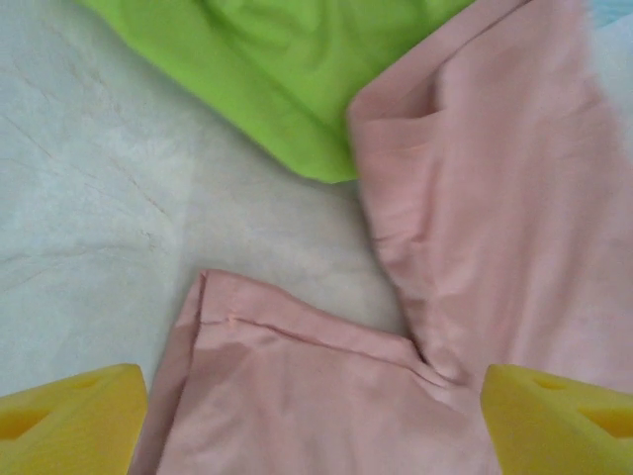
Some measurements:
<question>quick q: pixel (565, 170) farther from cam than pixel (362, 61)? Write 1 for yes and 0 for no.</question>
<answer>1</answer>
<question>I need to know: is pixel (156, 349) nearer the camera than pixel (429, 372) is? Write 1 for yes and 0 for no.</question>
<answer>1</answer>
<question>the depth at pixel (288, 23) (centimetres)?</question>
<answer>20.7 centimetres</answer>
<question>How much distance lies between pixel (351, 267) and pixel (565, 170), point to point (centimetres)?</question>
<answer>24.7 centimetres</answer>
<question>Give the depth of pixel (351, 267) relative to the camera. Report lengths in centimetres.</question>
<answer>26.0 centimetres</answer>
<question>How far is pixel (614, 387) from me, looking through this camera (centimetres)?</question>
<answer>37.6 centimetres</answer>
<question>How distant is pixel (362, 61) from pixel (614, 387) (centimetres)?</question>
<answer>39.3 centimetres</answer>
